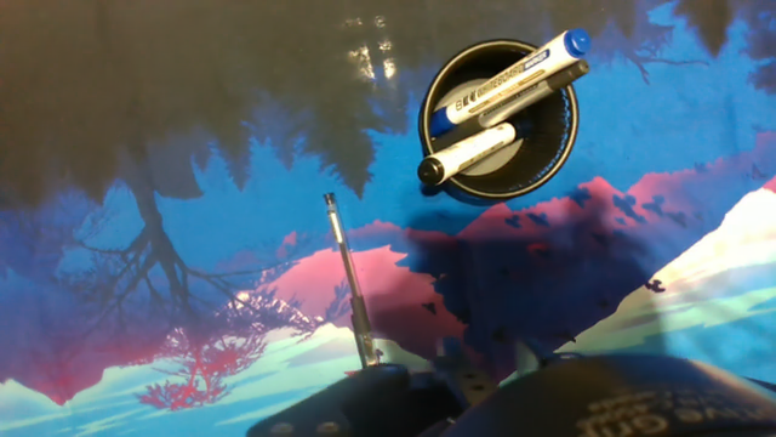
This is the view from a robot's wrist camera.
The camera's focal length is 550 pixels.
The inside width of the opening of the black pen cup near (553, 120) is 3.3 inches.
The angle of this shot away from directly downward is 9°.
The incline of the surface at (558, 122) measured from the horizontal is 89°.
